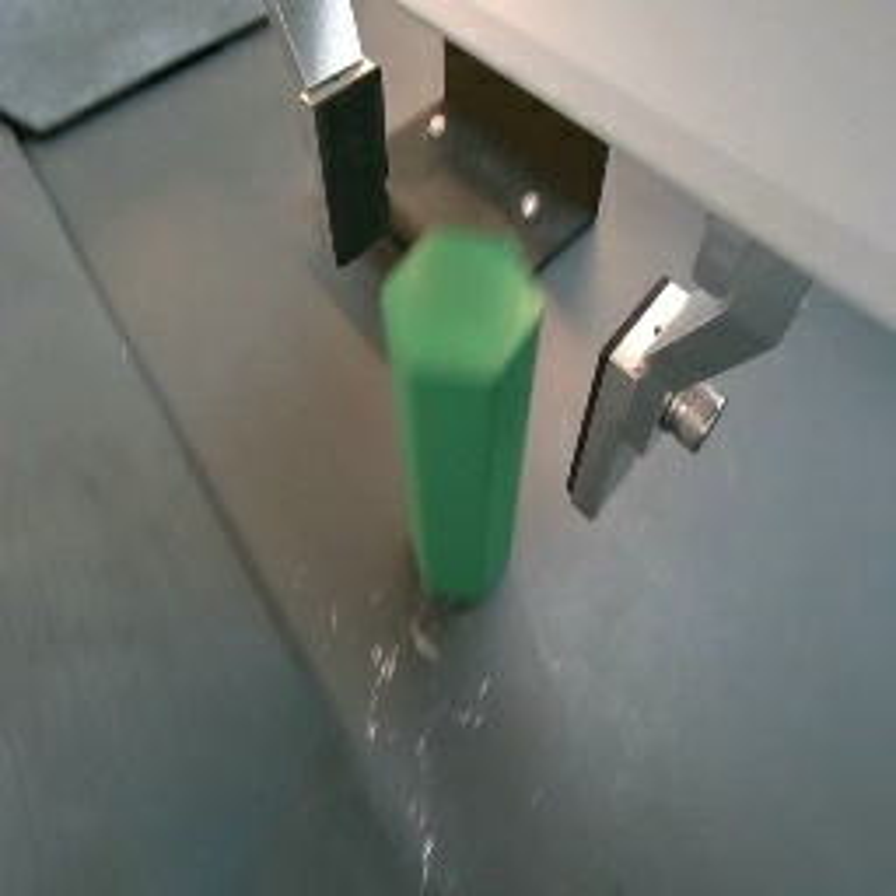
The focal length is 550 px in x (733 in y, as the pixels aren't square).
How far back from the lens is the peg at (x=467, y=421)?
0.138 meters from the camera.

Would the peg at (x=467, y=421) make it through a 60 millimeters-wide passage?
Yes

